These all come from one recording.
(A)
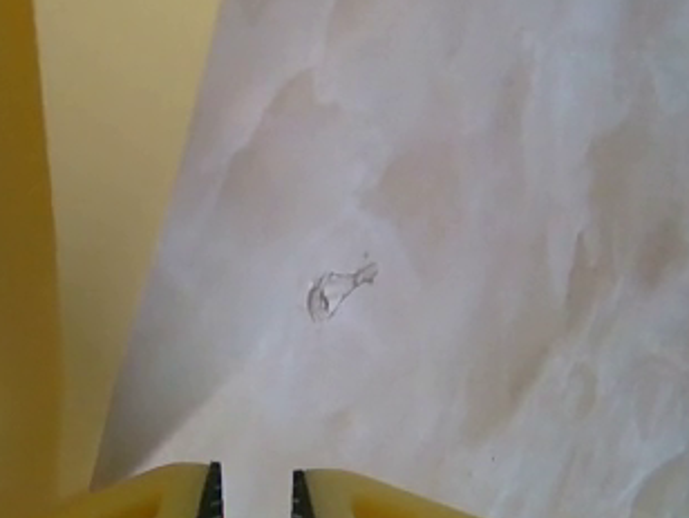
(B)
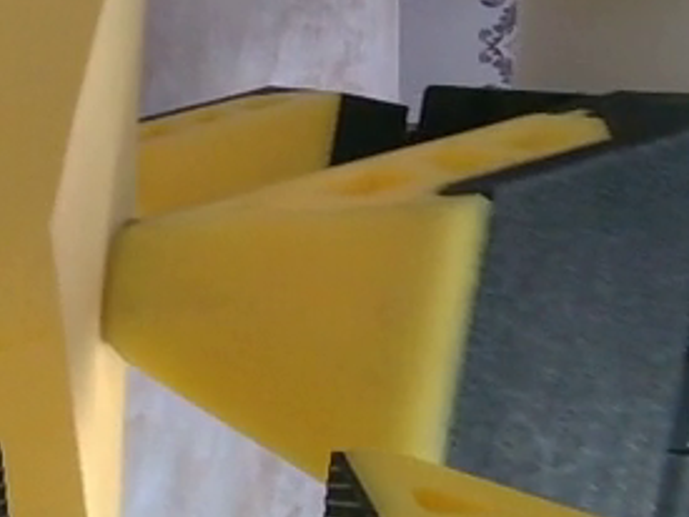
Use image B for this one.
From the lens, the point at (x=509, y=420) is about 10.7 cm away.
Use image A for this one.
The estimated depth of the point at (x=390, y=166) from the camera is 12.4 cm.
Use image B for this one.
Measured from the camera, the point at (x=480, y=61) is 60.7 cm away.
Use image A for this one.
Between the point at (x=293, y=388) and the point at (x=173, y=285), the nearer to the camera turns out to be the point at (x=173, y=285).
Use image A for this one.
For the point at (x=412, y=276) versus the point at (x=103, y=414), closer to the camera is the point at (x=103, y=414).
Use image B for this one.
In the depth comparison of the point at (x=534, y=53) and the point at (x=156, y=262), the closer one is the point at (x=156, y=262).
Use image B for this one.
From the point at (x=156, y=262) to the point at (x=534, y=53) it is 10.1 cm.
